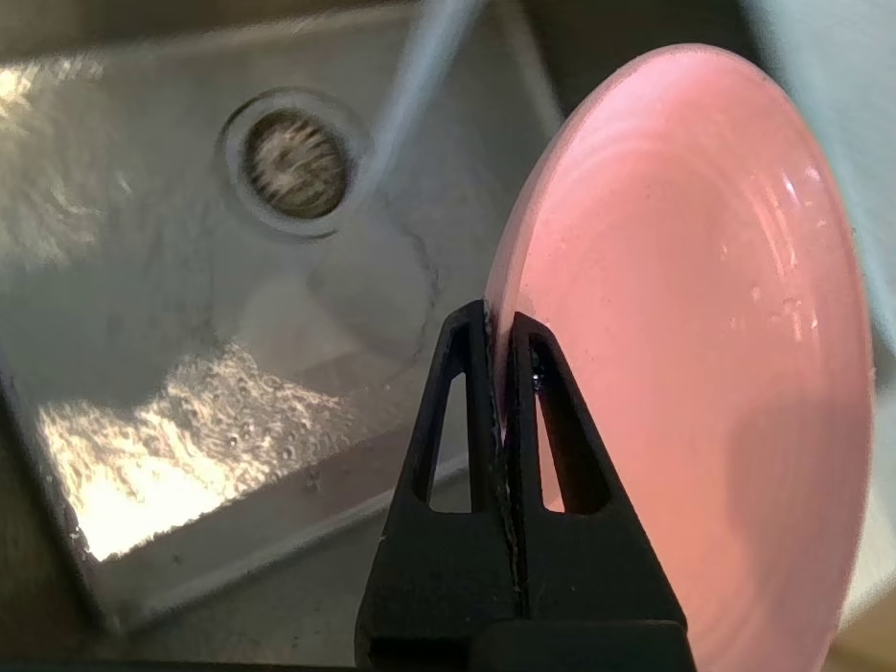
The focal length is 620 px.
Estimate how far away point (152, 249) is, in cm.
45.3
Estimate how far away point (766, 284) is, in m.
0.235
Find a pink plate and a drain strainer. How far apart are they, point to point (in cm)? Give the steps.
Pink plate: pixel (677, 262), depth: about 21.8 cm
Drain strainer: pixel (294, 135), depth: about 49.5 cm
Gap across the image: about 24.0 cm
Depth gap = 49.5 - 21.8 = 27.7 cm
Distance = sqrt(gap across the image^2 + depth gap^2) = sqrt(24.0^2 + 27.7^2) = 36.7 cm
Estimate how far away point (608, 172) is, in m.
0.188
